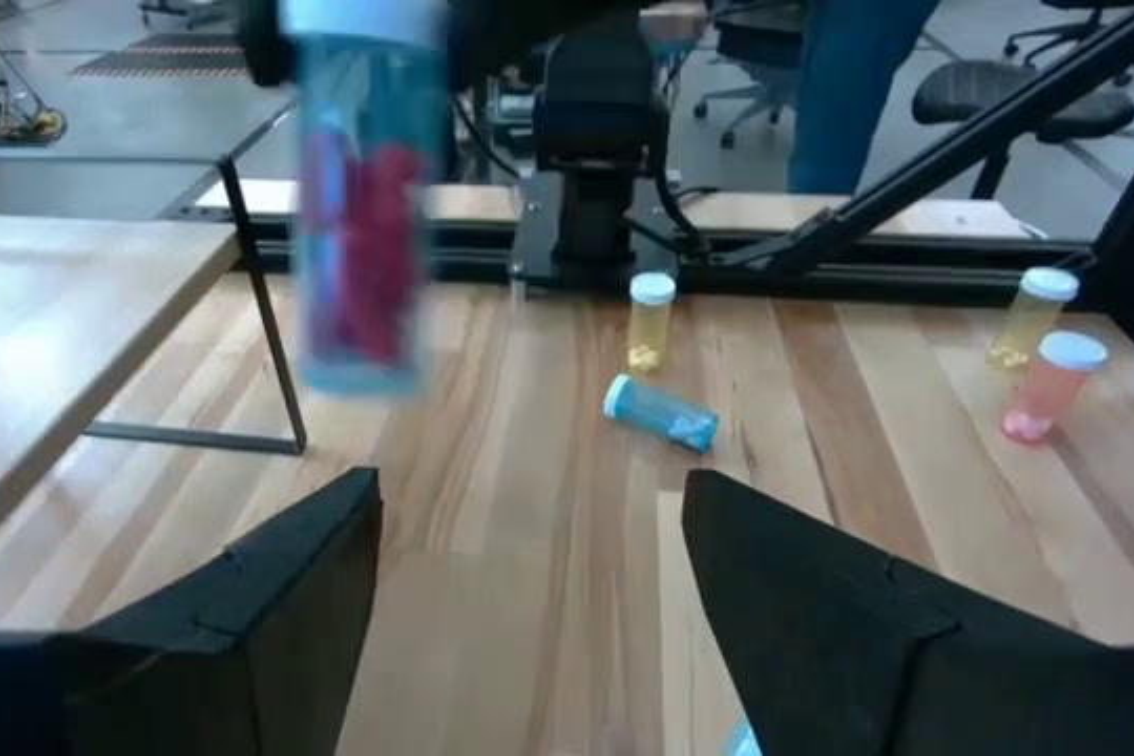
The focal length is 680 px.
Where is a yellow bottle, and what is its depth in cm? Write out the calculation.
Pixel: (1048, 290)
Edges: (1006, 371), (1057, 269)
Apparent span = √((1057 - 1006)² + (371 - 269)²) = 114 px
Physical span ≈ 6.8 cm
Distance = focal length · physical span / apparent span = 680 · 6.8 / 114 = 40.6 cm
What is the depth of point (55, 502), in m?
0.382
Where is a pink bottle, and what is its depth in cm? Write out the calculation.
Pixel: (1072, 353)
Edges: (1006, 435), (1085, 335)
Apparent span = √((1085 - 1006)² + (435 - 335)²) = 127 px
Physical span ≈ 6.6 cm
Distance = focal length · physical span / apparent span = 680 · 6.6 / 127 = 35.3 cm
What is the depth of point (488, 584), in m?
0.328
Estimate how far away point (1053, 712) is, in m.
0.048
